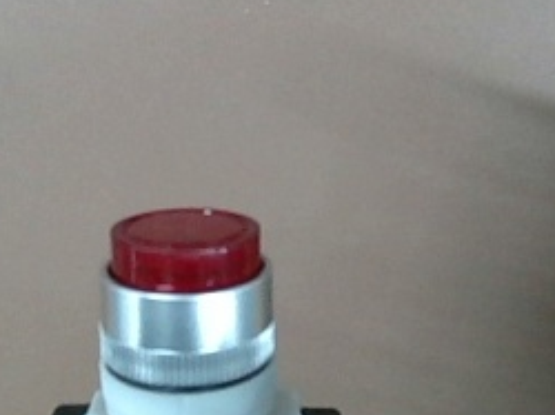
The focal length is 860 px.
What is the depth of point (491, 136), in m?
0.404
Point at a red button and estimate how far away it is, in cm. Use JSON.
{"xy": [194, 249], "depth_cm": 12.8}
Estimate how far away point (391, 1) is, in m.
0.392
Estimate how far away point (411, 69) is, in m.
0.398
